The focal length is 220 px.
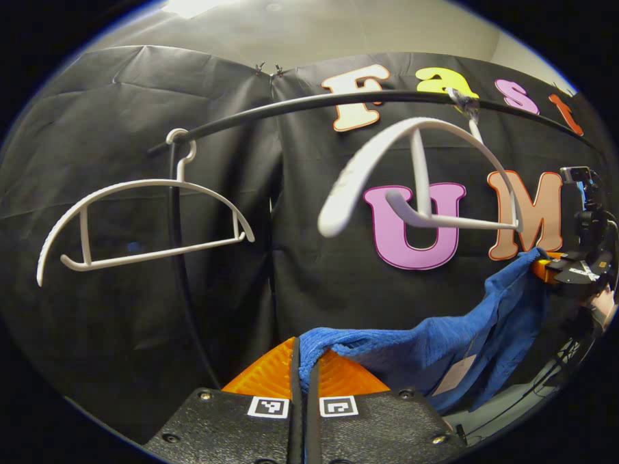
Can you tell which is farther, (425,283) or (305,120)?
(305,120)

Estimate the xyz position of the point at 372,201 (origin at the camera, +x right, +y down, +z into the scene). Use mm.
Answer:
(200, -111, 667)

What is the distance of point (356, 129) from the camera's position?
66.1cm

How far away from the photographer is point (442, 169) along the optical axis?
542 mm

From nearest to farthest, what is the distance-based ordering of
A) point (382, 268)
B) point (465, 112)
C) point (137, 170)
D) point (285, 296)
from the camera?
1. point (465, 112)
2. point (137, 170)
3. point (382, 268)
4. point (285, 296)

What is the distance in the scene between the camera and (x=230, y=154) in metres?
0.601

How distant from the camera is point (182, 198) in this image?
0.456m

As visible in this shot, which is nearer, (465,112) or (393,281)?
(465,112)

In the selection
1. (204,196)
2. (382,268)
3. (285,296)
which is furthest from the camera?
(285,296)

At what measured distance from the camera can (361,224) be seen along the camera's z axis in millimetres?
665

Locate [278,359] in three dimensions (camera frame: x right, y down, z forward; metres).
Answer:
(-0.017, 0.081, 0.103)

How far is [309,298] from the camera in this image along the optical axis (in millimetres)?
741

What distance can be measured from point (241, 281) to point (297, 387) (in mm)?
600

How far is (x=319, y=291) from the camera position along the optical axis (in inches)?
28.59

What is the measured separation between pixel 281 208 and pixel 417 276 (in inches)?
21.06

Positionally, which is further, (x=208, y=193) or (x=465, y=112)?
(x=208, y=193)

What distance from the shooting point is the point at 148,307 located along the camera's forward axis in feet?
1.175

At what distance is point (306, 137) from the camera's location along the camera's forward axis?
2.474 feet

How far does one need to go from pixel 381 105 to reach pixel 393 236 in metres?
0.515

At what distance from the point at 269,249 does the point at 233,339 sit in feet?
1.223

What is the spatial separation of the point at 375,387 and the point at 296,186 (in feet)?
2.447

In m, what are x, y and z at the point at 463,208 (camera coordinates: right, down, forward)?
(0.452, -0.080, 0.524)

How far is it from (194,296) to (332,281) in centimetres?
43.4
